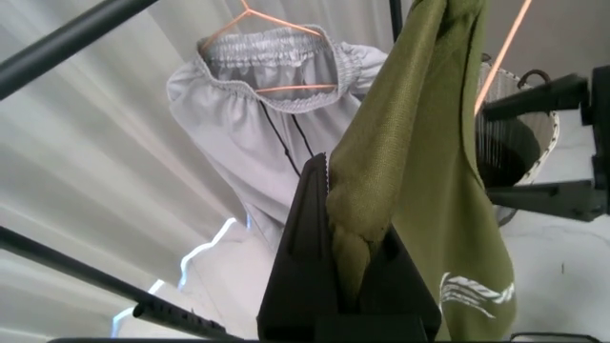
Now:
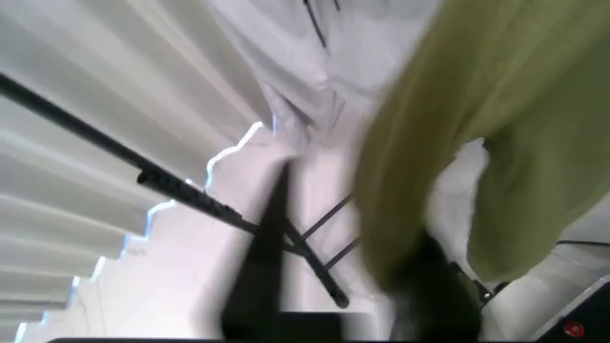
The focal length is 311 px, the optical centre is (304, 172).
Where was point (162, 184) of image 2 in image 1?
[156, 313]
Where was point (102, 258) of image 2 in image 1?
out of view
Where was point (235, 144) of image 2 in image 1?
[210, 240]
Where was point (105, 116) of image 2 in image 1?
[83, 226]
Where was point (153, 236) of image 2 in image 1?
out of view
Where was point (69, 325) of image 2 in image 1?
out of view
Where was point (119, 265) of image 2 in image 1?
out of view
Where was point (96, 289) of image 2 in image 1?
out of view
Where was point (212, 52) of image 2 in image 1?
[192, 161]
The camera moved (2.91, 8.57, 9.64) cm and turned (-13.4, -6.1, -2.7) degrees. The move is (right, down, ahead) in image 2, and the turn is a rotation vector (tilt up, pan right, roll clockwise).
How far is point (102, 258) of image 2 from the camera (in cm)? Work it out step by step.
Same point in image 1: out of view, so can't triangulate
Estimated depth ≈ 150.3 cm
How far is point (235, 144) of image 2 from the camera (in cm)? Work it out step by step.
Same point in image 1: (210, 240)
Lens distortion: small
Corrected for the turn = (210, 240) rotated by (13.4, 6.1, 2.7) degrees = (246, 162)
Disparity in y = 162 - 144 = 18 px
Pixels from centre = 162 - 172 = -10 px
Depth = (focal length * move down - pixels from centre * move ahead) / disparity = (311 * 8.57 - (-10) * 9.64) / 18 = (2665.27 - (-96.4)) / 18 = 2761.67 / 18 = 153.4 cm
